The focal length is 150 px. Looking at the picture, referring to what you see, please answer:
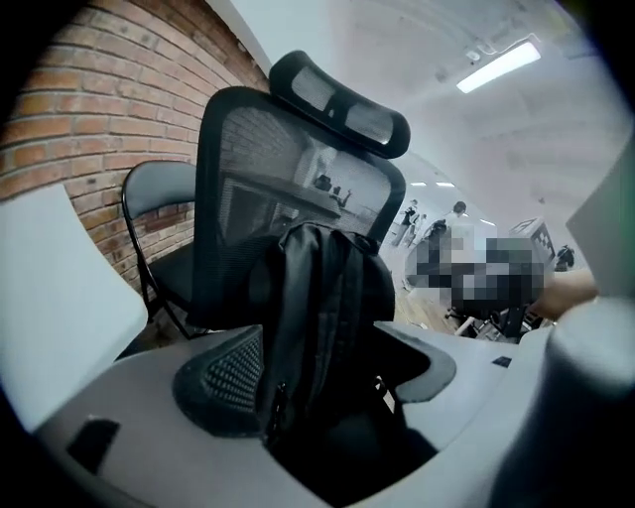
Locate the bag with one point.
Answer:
(322, 309)

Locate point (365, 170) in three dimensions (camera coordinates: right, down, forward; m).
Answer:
(0.123, -0.213, 0.347)

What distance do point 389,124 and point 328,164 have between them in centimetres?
20.1

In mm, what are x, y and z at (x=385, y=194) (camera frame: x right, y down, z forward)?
(193, -166, 392)

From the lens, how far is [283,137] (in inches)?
9.75

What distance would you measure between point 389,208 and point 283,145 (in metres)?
0.325

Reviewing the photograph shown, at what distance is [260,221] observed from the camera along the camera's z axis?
11.07 inches

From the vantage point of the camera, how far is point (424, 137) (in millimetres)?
1949

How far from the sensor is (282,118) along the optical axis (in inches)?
9.12

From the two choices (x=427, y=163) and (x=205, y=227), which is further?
(x=427, y=163)

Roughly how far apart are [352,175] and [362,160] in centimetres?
5.0

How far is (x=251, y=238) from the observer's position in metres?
0.281

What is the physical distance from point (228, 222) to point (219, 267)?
0.088m

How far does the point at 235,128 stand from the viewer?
0.204 m

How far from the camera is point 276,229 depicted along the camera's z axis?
0.299 m

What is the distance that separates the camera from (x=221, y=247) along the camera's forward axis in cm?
25.4

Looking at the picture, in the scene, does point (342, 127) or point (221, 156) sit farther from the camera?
point (342, 127)

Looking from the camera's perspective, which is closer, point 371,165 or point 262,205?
point 262,205
